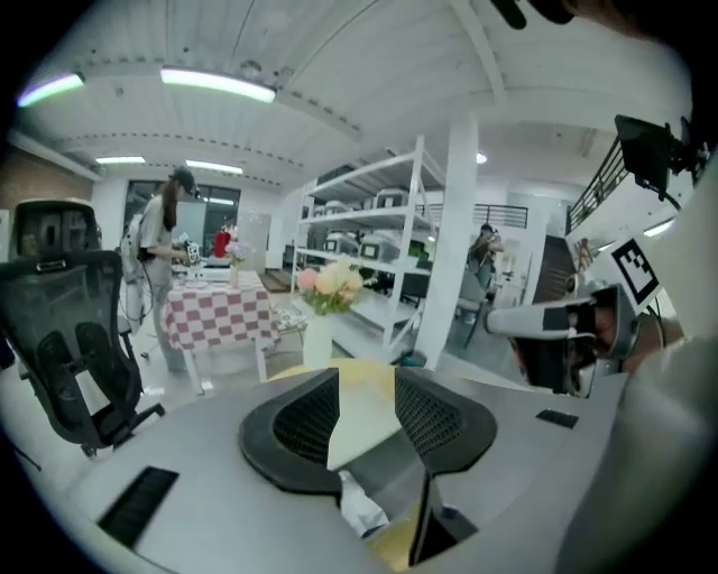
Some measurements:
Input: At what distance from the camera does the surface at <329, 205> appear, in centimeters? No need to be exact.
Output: Around 204cm
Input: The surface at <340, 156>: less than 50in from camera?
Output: No
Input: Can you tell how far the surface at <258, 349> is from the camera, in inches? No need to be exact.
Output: Around 42in
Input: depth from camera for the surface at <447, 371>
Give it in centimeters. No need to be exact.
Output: Around 151cm
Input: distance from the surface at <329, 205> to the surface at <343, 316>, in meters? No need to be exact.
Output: Around 1.51m
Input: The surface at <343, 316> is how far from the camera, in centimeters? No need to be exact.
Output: Around 236cm
